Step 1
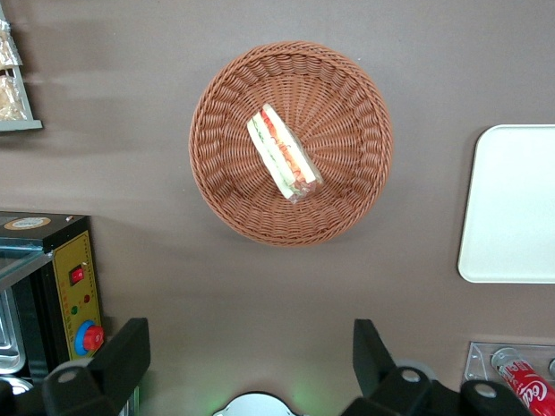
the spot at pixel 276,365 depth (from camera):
671 mm.
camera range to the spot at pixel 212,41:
519 mm.
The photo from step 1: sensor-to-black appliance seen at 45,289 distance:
493 mm.
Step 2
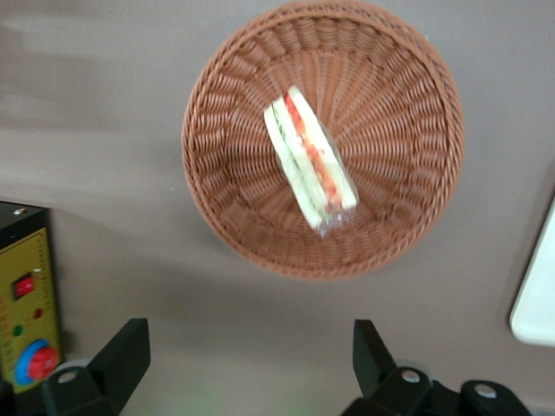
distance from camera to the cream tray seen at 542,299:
457 mm.
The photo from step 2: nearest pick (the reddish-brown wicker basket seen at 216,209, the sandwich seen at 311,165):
The sandwich.
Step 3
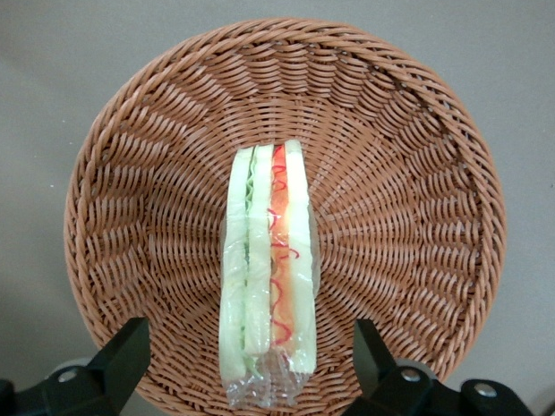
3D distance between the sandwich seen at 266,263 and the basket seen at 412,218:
137 mm.
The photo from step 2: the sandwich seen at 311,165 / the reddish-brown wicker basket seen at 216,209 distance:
135 mm.
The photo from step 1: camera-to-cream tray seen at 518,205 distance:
560 mm.
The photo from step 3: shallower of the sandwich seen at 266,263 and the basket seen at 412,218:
The sandwich.
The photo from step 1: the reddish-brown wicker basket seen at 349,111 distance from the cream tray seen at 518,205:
321 mm.
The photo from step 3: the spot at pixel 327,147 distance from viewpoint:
259 mm.
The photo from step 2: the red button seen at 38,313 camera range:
465 mm.
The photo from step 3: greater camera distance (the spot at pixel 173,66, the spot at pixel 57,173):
The spot at pixel 57,173.
